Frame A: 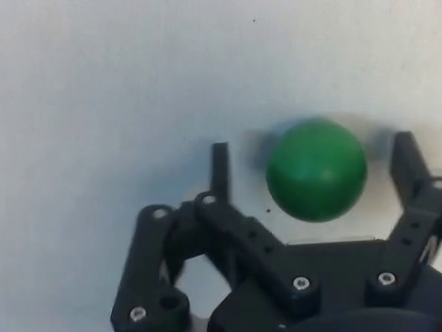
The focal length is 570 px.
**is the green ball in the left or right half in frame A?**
right

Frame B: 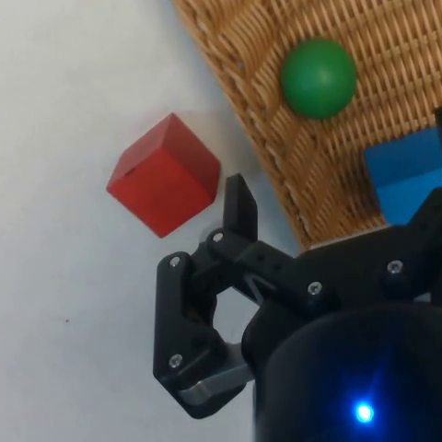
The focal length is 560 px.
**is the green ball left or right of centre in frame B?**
right

